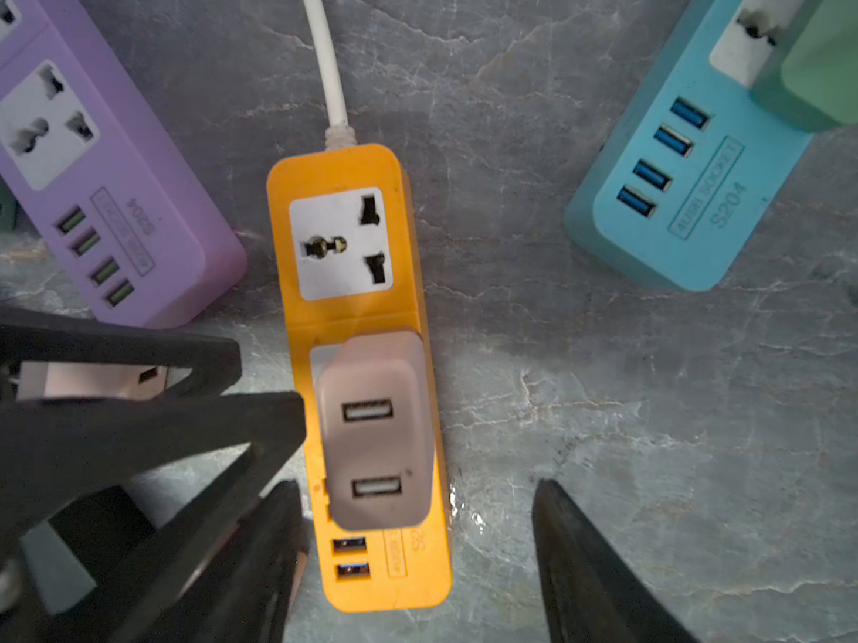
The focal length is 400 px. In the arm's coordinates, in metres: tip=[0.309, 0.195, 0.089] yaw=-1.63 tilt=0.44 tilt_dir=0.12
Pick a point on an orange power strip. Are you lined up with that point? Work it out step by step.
Orange power strip: at (407, 558)
Going straight down, the gripper lands at: (411, 499)
Offset right in the image: about -0.005 m
Offset up in the image: about -0.047 m
Image right, in the arm's axes = (cos(yaw), sin(yaw)) = (cos(-1.63), sin(-1.63)) = (-0.059, -0.998)
Image up, in the arm's axes = (-sin(yaw), cos(yaw)) = (0.998, -0.059)
Move = offset right * image right + offset up * image up = -0.005 * (-0.059, -0.998) + (-0.047) * (0.998, -0.059) = (-0.047, 0.008) m
Goal = tip + move = (0.309, 0.195) + (-0.047, 0.008) = (0.262, 0.203) m
Length of the move = sqrt((-0.047)^2 + 0.008^2) = 0.048 m
Lined up (within 0.02 m)? 0.048 >= 0.02, so no
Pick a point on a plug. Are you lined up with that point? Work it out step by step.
Plug: at (372, 387)
Going straight down, the gripper lands at: (411, 499)
Offset right in the image: about -0.009 m
Offset up in the image: about 0.026 m
Image right, in the arm's axes = (cos(yaw), sin(yaw)) = (cos(-1.63), sin(-1.63)) = (-0.059, -0.998)
Image up, in the arm's axes = (-sin(yaw), cos(yaw)) = (0.998, -0.059)
Move = offset right * image right + offset up * image up = -0.009 * (-0.059, -0.998) + 0.026 * (0.998, -0.059) = (0.026, 0.007) m
Goal = tip + move = (0.309, 0.195) + (0.026, 0.007) = (0.335, 0.202) m
Length of the move = sqrt(0.026^2 + 0.007^2) = 0.027 m
Lined up (within 0.02 m)? 0.027 >= 0.02, so no
